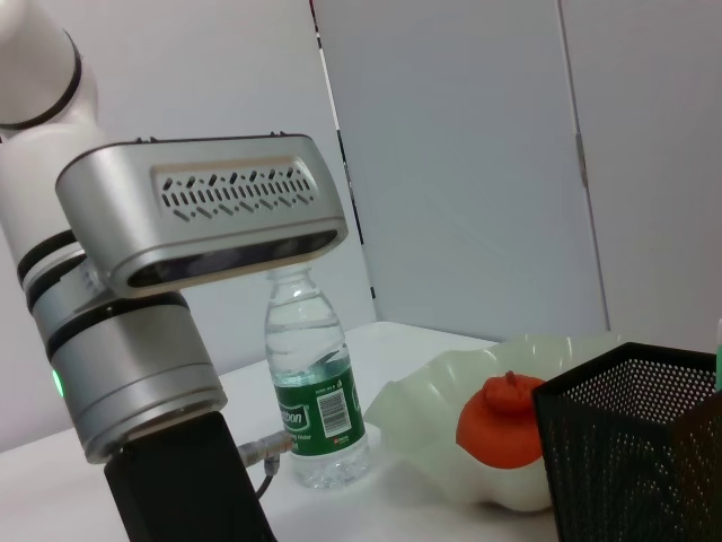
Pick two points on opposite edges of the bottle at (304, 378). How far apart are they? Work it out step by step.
True size ≈ 5.7 cm
Opposite edges: (274, 385), (350, 368)
Apparent size = √((350 - 274)² + (385 - 368)²) = 78 px
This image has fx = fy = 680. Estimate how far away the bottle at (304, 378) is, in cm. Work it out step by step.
Distance = focal length · true size / apparent size = 680 · 5.7 / 78 = 49.7 cm
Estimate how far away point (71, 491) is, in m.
0.604
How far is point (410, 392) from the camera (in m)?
0.537
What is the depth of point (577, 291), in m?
0.651
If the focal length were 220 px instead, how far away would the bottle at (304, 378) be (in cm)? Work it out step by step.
Distance = focal length · true size / apparent size = 220 · 5.7 / 78 = 16.1 cm
